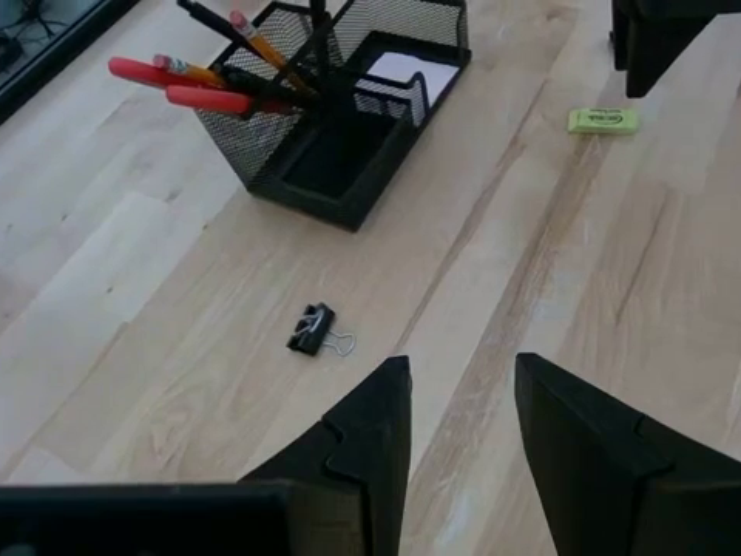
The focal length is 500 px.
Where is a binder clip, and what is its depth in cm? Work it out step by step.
Pixel: (311, 334)
Edges: (299, 322), (353, 347)
Span in pixels = √((353 - 299)² + (347 - 322)²) = 60 px
Real span ≈ 4.0 cm
Depth = focal length × real span / span in pixels = 500 × 4.0 / 60 = 33.3 cm
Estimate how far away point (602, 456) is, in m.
0.07
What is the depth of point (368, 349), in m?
0.32
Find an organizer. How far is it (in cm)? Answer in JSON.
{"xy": [314, 156], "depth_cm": 39.9}
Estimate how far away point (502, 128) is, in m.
0.40
